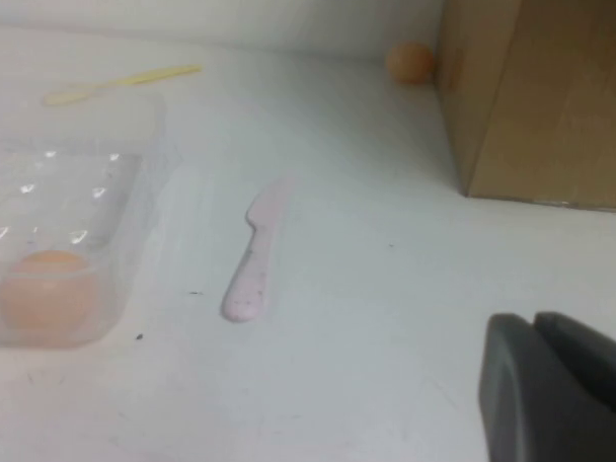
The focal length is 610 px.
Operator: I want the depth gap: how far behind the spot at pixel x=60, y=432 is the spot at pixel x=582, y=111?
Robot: 134 millimeters.
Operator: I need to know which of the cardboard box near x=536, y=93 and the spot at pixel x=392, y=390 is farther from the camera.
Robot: The cardboard box near x=536, y=93.
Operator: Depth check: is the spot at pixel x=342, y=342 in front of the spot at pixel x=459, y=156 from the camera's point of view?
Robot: Yes.
